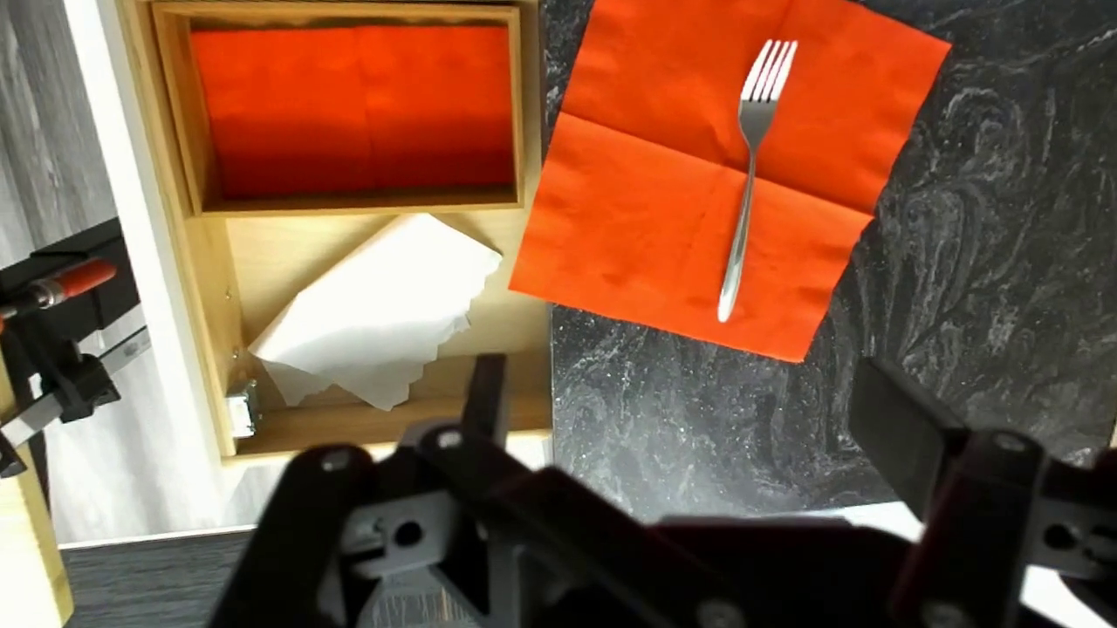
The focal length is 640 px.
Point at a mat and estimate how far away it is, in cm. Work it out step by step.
Position in the image: (628, 235)
Endpoints: (560, 112), (876, 202)
Span in pixels = √((876 − 560)² + (202 − 112)²) = 329 px
Physical span ≈ 24.0 cm
Distance from the camera = focal length × physical span / span in pixels = 640 × 24.0 / 329 = 46.7 cm
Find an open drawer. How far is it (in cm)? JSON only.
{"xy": [366, 210], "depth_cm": 51.3}
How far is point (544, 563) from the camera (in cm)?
8.6
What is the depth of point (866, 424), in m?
0.15
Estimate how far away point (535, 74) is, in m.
0.50
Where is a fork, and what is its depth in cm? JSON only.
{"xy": [748, 195], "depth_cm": 44.7}
